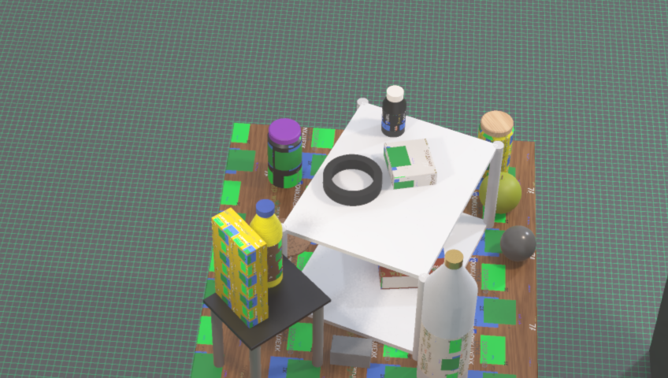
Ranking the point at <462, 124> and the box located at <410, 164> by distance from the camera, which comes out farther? point at <462, 124>
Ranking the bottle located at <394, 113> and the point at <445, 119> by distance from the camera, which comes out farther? point at <445, 119>
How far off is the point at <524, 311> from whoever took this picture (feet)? 9.7
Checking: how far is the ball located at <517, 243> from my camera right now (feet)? 9.9
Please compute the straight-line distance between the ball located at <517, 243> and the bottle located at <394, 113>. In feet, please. 1.1
